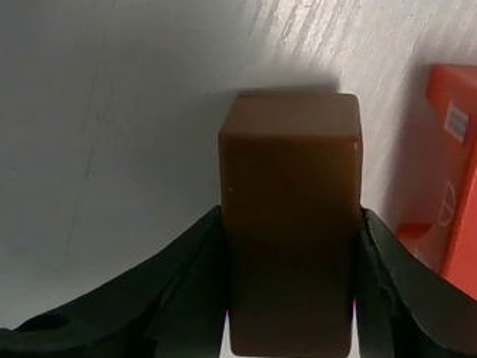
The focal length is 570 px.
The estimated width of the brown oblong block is 3.0 cm.
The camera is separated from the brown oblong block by 11.7 cm.
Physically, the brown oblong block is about 6.5 cm in length.
